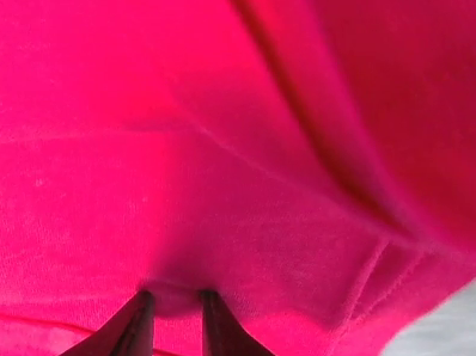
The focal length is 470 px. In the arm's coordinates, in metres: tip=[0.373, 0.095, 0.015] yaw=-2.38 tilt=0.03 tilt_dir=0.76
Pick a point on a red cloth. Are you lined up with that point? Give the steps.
Red cloth: at (101, 135)
Spot straight below the gripper: (176, 299)
Error right in the picture ≈ -0.016 m
Error up in the picture ≈ 0.059 m
Picture right, in the arm's axes = (cos(yaw), sin(yaw)) = (cos(-2.38), sin(-2.38)) = (-0.724, -0.690)
Picture up, in the arm's axes = (-sin(yaw), cos(yaw)) = (0.690, -0.724)
Move = error right · picture right + error up · picture up = -0.016 · (-0.724, -0.690) + 0.059 · (0.690, -0.724) = (0.052, -0.032) m
New position = tip + move = (0.373, 0.095) + (0.052, -0.032) = (0.425, 0.063) m
Length of the move = √(0.052² + (-0.032)²) = 0.061 m
Lined up (within 0.02 m)? 0.061 ≥ 0.02, so no
